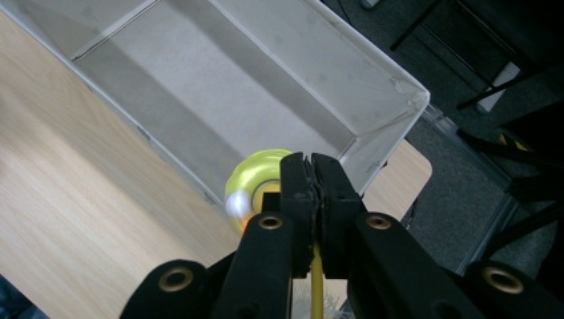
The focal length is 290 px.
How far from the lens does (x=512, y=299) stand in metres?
0.052

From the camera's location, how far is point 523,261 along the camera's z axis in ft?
4.026

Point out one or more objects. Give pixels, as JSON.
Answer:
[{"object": "toy", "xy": [257, 177]}]

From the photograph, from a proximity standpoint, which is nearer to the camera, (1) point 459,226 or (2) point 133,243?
(2) point 133,243

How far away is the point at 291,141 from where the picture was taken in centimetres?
51.8

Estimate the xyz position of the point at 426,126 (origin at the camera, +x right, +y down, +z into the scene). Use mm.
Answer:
(660, -147, 1313)

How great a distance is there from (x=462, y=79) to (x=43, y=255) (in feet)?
5.417

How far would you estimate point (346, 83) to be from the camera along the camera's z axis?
459 mm

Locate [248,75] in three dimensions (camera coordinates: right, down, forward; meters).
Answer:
(-0.061, -0.154, 0.530)

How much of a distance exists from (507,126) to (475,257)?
609 millimetres

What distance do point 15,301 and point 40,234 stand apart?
14.0 cm

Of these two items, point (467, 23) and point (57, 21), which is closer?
point (57, 21)

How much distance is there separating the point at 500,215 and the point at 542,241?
19.5 centimetres

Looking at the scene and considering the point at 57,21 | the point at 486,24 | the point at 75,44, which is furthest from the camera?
the point at 486,24

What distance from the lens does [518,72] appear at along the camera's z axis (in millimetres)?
1415

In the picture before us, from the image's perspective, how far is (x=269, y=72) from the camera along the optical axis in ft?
1.765

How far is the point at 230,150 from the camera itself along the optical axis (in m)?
0.497

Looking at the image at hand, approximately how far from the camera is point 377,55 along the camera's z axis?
37.4cm
